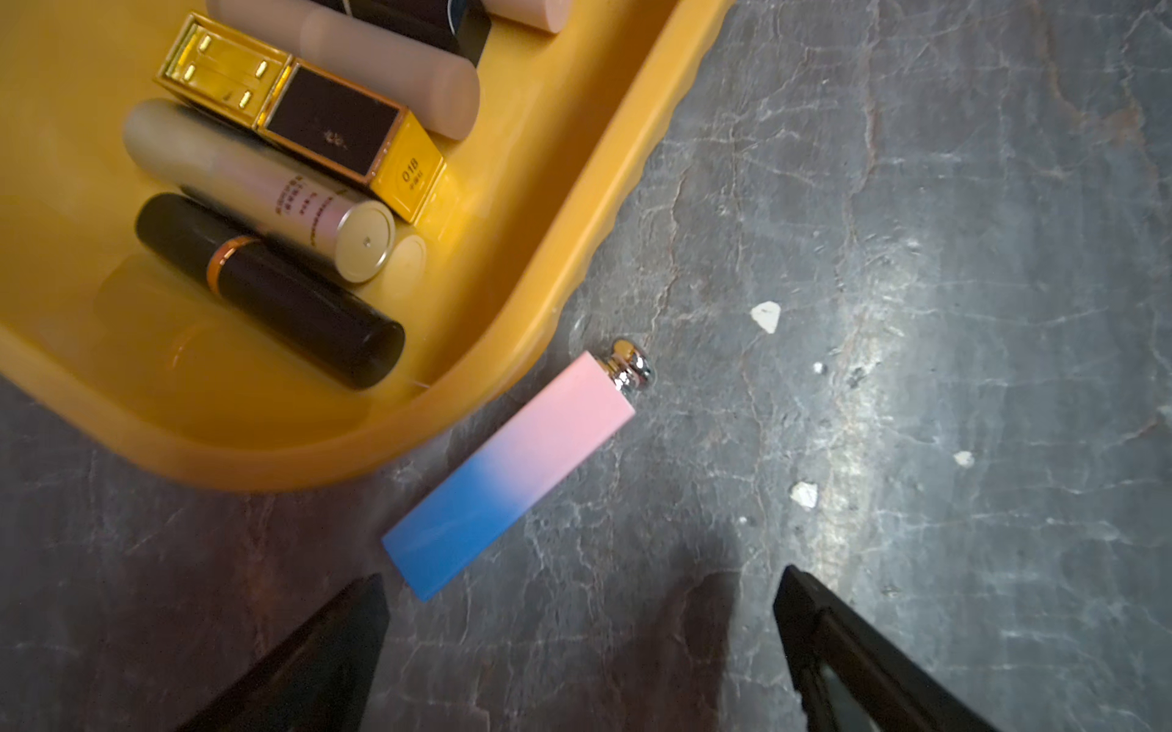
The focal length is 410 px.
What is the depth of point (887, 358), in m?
0.119
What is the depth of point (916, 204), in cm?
12.3
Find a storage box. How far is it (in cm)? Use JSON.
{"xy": [602, 191], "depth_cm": 6.0}
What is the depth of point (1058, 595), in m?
0.108
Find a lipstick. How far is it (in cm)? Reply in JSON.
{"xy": [508, 472], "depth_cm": 10.3}
